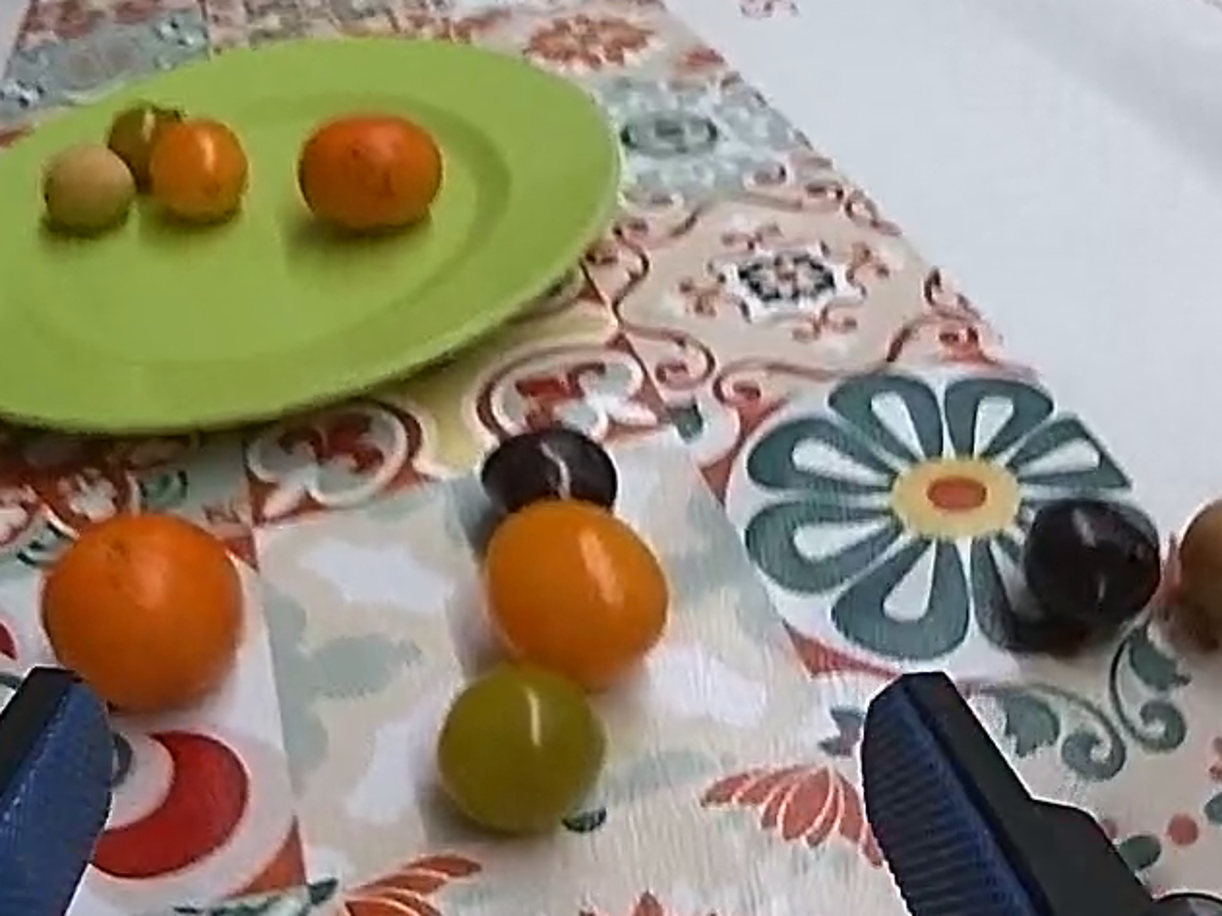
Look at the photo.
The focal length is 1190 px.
Taking min over x of the image's centre point and the green plate at 268,310, which would be picked, the object or the centre?
A. the object
B. the centre

A

On a mirror-reversed display of this view, which side of the orange-yellow fruit at 138,609 would the green fruit at 516,748 show up on, left or right?
A. right
B. left

B

For a person standing opposite the camera and facing it, which side of the orange-yellow fruit at 138,609 is the green fruit at 516,748 on from their point of view, right or left?
A. right
B. left

B

